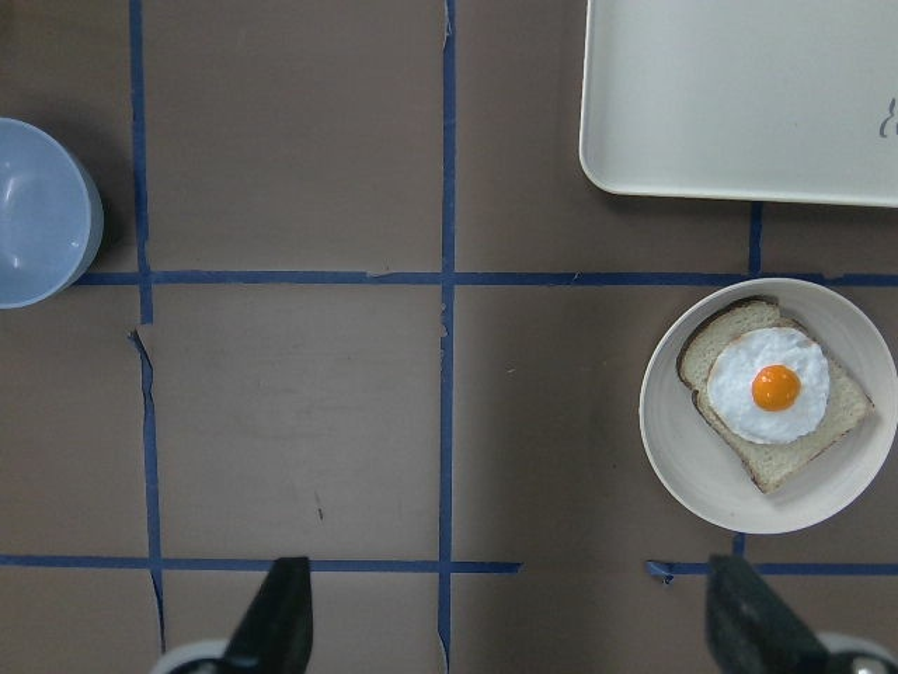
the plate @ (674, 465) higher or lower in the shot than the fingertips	higher
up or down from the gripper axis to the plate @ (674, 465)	down
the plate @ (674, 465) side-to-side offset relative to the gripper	0.16 m right
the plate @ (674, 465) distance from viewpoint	0.51 m
